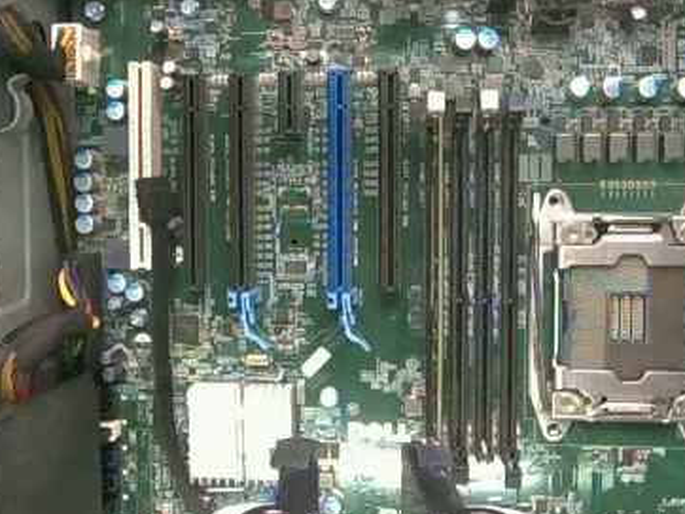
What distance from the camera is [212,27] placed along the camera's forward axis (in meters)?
0.31

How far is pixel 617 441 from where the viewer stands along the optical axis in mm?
311

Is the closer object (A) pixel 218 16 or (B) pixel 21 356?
(B) pixel 21 356

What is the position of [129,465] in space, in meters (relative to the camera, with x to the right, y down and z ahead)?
(-0.093, 0.091, 0.327)

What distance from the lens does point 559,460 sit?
31.3 cm

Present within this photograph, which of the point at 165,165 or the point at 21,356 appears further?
the point at 165,165

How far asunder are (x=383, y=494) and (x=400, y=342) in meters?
0.07

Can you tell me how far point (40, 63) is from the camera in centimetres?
25.4

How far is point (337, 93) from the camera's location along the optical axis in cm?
29.9

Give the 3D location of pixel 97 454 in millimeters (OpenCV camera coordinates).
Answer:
(-99, 80, 301)

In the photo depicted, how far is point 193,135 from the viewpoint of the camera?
30.2cm

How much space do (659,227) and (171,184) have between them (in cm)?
20.0

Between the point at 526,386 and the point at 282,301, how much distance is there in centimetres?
10.6

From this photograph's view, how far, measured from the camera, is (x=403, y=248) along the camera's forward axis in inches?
12.22

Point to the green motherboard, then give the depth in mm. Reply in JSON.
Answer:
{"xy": [661, 19], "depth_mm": 295}

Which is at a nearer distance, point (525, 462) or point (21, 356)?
point (21, 356)

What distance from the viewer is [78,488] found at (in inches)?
11.12

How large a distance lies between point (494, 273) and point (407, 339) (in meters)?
0.04
